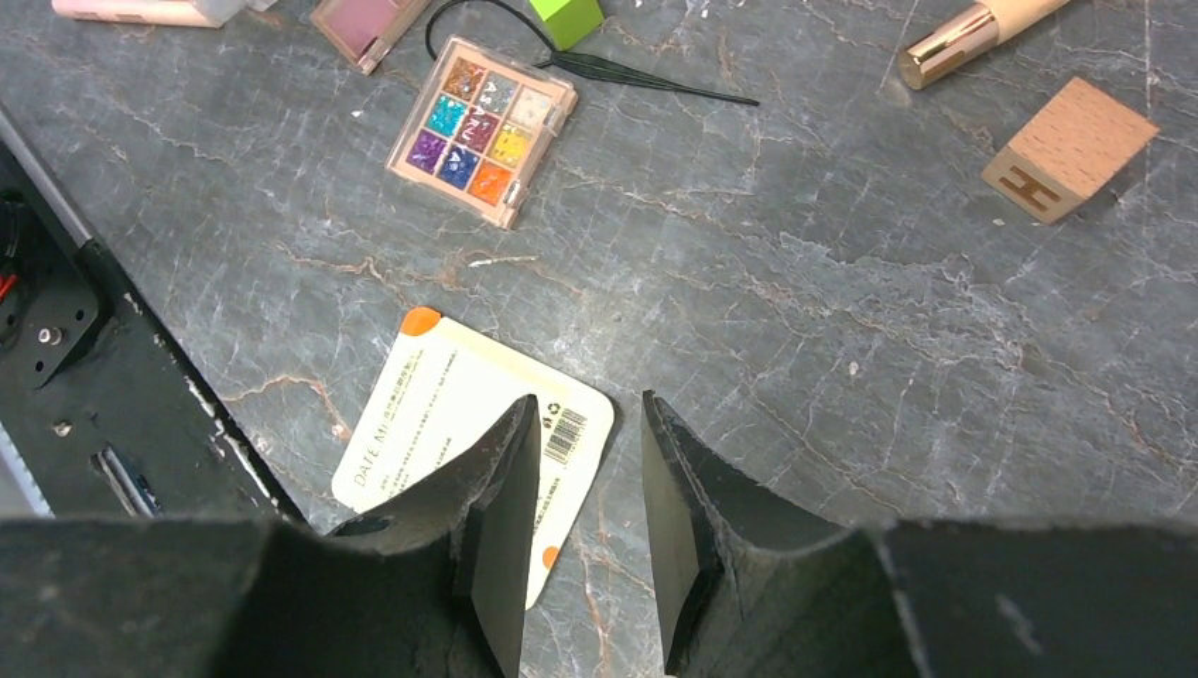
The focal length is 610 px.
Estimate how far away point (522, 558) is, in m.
0.11
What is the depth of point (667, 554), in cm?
10.0
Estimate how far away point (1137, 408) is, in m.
0.20
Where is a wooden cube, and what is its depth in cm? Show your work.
Pixel: (1087, 133)
Endpoints: (1034, 117), (1103, 186)
Size in the image = sqrt((1103 - 1034)^2 + (186 - 117)^2) = 98 px
Physical size: about 3.0 cm
Depth = focal length * physical size / size in the image = 610 * 3.0 / 98 = 18.7 cm
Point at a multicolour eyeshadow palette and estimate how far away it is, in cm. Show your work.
Pixel: (492, 106)
Endpoints: (447, 194), (515, 63)
Size in the image = sqrt((515 - 447)^2 + (194 - 63)^2) = 148 px
Physical size: about 6.8 cm
Depth = focal length * physical size / size in the image = 610 * 6.8 / 148 = 28.0 cm
